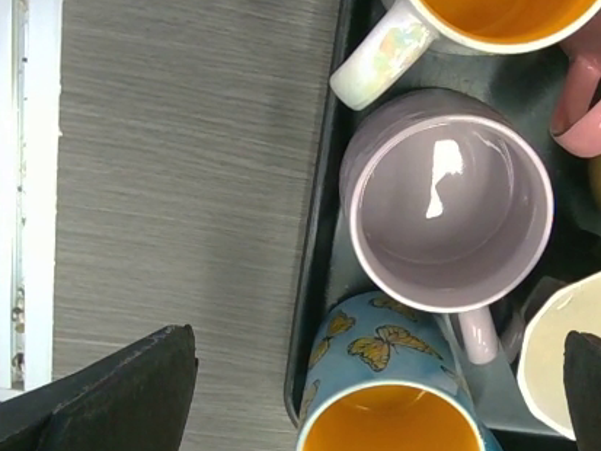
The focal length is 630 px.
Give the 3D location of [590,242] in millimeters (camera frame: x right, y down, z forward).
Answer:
(147, 8, 303)

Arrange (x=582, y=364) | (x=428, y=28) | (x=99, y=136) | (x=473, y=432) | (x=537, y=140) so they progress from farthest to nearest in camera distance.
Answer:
(x=99, y=136)
(x=537, y=140)
(x=473, y=432)
(x=428, y=28)
(x=582, y=364)

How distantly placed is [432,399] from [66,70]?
10.26 inches

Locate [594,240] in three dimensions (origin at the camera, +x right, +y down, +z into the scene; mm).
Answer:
(149, 7, 302)

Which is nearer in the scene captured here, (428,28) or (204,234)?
(428,28)

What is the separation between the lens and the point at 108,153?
14.49 inches

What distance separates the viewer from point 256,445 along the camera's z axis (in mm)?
409

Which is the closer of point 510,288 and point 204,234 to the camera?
point 510,288

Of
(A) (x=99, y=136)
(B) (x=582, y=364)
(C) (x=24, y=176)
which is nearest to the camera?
(B) (x=582, y=364)

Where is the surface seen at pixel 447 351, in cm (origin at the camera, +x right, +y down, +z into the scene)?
(7.5, 6.4, 31.2)

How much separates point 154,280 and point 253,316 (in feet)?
0.20

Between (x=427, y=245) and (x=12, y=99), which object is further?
(x=12, y=99)

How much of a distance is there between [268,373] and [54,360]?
0.13m

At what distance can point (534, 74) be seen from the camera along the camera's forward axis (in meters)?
0.34

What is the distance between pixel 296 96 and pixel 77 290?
173mm

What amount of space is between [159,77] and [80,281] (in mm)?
129

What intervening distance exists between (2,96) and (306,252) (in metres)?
0.20

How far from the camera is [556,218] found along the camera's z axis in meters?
0.35

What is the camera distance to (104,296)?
1.282ft

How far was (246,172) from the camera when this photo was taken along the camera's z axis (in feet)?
1.19

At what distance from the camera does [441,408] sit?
30.5 cm

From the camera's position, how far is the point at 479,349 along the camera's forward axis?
29.7cm

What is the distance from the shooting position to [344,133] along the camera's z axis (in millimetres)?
341
